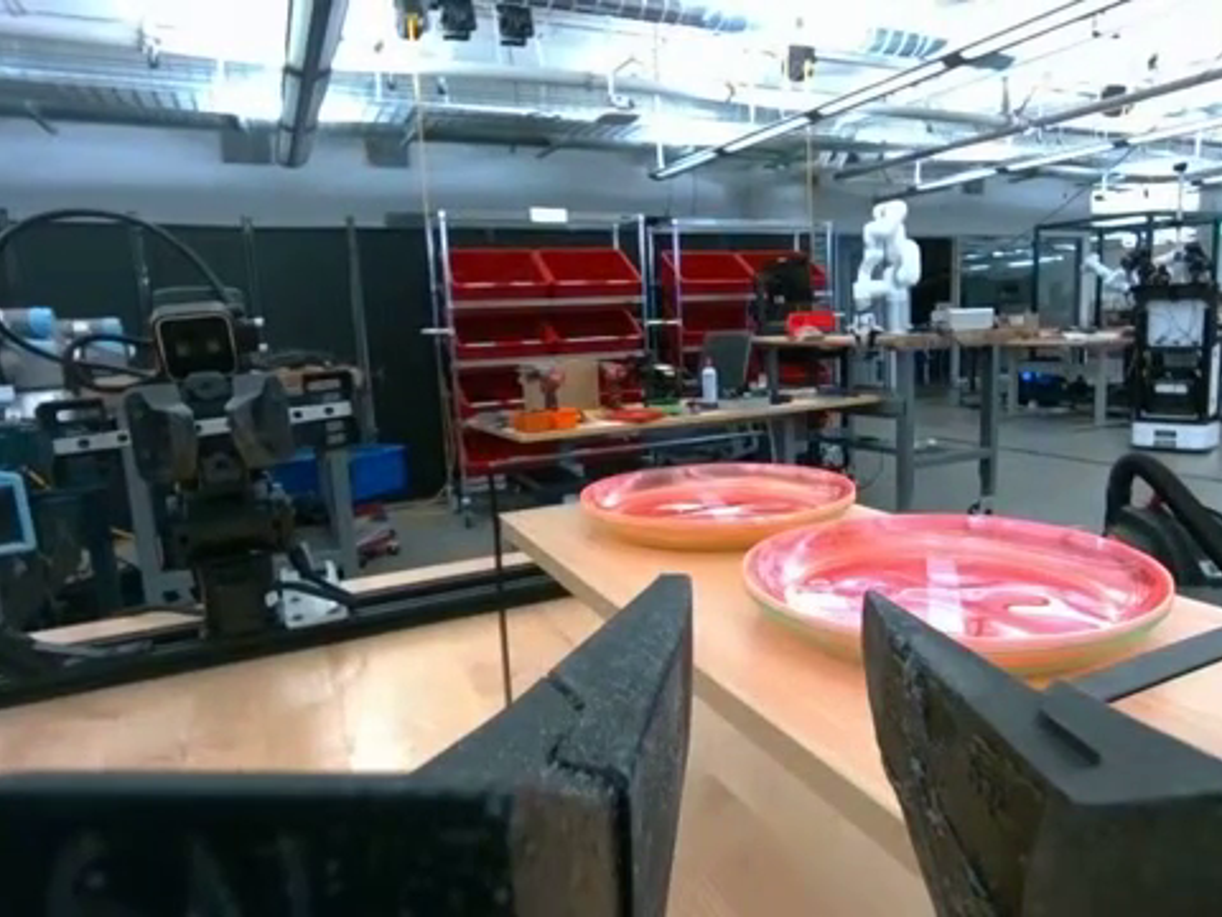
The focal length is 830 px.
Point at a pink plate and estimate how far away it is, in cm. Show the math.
Location: (1034, 589)
Edges: (744, 564), (1163, 614)
Apparent size = √((1163 - 744)² + (614 - 564)²) = 422 px
Real size ≈ 14.6 cm
Distance = focal length · real size / apparent size = 830 · 14.6 / 422 = 28.7 cm
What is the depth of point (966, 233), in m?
5.571
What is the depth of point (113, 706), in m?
0.589
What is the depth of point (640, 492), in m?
0.494
